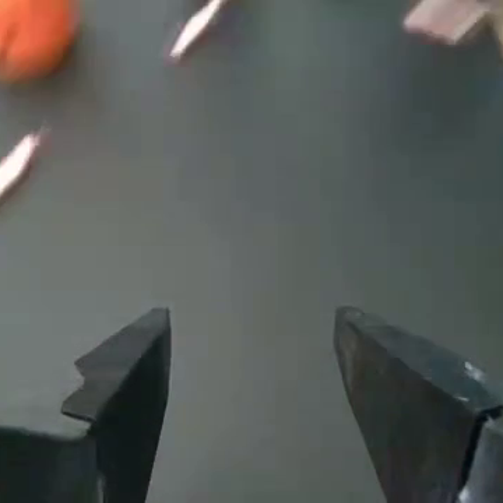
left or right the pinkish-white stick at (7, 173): left
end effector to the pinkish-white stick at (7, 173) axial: 28.5 centimeters
